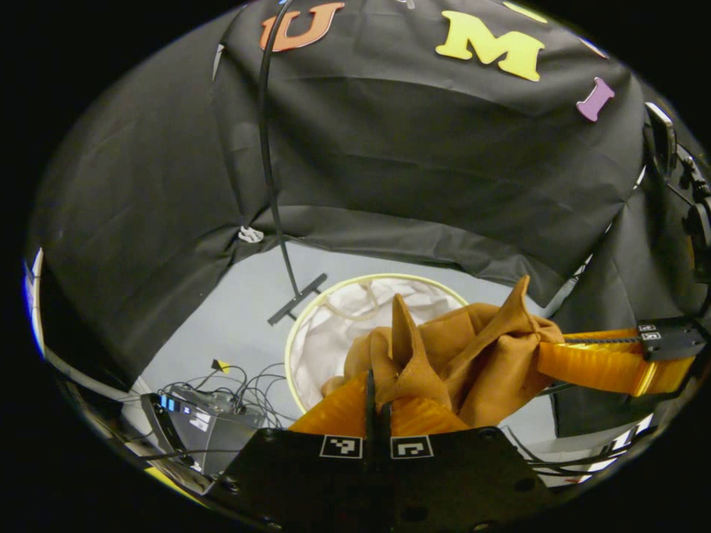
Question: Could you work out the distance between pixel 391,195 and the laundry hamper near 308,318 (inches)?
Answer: 24.2 inches

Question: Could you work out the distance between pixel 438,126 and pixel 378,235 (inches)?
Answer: 21.3 inches

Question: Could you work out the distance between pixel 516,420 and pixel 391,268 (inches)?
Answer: 38.3 inches

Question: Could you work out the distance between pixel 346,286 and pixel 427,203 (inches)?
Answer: 22.2 inches

